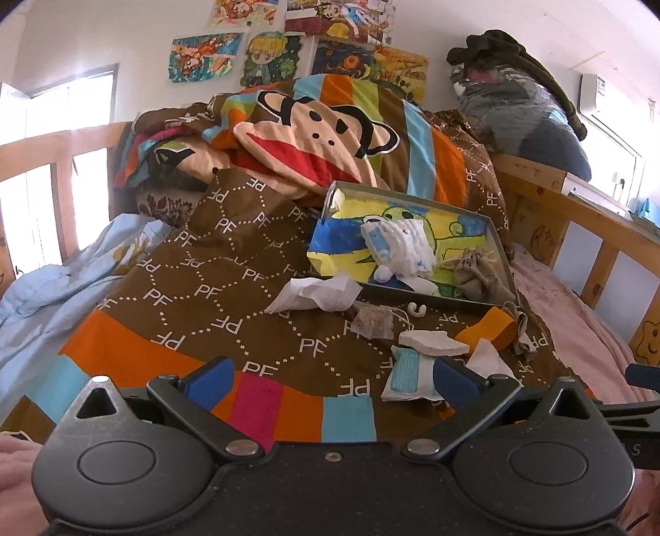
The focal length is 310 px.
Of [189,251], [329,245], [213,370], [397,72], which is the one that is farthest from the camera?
[397,72]

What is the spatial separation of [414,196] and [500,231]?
0.22m

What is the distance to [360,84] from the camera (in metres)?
0.77

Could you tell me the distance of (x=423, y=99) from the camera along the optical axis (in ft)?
4.08

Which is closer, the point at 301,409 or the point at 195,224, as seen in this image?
the point at 301,409

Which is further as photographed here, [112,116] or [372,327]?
[112,116]

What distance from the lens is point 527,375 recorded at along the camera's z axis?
13.26 inches

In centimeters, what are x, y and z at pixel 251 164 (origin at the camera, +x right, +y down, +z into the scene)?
(-16.1, -22.9, 56.1)

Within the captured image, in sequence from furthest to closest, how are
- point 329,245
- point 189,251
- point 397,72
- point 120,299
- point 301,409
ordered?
point 397,72, point 329,245, point 189,251, point 120,299, point 301,409

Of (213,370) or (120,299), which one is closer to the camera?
(213,370)

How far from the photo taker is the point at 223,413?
0.24m

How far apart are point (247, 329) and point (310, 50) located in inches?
53.86

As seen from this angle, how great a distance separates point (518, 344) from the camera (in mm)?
363

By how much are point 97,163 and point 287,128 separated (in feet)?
1.45

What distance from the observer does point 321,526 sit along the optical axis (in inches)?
1.50

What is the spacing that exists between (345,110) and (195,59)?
3.561ft

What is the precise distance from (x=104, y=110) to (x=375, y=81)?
1514mm

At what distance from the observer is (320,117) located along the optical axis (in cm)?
62.2

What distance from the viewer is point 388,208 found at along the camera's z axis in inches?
24.52

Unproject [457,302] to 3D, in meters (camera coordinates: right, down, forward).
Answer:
(0.190, 0.033, 0.446)

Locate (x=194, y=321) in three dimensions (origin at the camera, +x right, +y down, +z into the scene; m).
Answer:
(-0.162, 0.048, 0.329)

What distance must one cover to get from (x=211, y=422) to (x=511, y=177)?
43.59 inches

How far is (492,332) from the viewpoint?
0.36m
